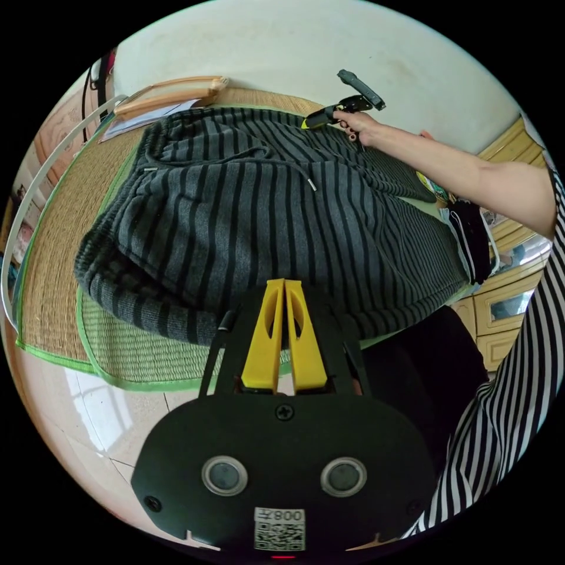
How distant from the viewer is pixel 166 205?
175 millimetres

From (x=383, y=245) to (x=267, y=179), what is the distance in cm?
25.1

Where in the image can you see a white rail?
(35, 183)

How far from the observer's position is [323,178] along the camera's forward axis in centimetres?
27.2

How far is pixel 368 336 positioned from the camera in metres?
0.204

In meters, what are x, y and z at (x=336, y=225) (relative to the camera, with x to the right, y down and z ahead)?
(0.085, -0.104, 0.261)

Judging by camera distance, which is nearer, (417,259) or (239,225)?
(239,225)

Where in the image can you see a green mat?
(135,354)

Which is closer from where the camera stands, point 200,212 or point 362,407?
point 362,407

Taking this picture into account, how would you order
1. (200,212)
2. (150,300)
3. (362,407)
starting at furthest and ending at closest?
(200,212) > (150,300) > (362,407)

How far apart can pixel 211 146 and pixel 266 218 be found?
7.64 inches

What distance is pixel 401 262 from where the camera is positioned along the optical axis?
0.983 feet

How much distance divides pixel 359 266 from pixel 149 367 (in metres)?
0.326

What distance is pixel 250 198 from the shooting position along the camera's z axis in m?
0.217

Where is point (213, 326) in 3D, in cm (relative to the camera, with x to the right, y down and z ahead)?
(-6.7, 3.7, 14.2)

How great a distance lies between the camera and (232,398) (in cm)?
5.0

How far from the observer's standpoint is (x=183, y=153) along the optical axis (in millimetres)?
195

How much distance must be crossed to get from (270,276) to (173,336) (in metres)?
0.121

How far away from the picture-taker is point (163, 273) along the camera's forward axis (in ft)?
0.505
